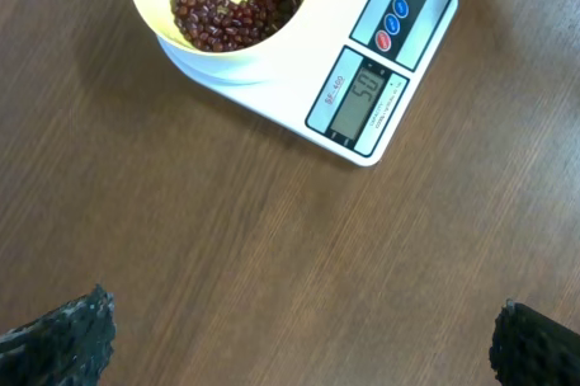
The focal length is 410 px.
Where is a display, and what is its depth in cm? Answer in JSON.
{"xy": [358, 100], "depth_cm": 30.6}
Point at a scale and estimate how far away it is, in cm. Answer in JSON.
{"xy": [358, 46], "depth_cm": 30.7}
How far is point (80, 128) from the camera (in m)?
0.339
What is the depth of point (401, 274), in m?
0.311
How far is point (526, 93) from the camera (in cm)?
31.7
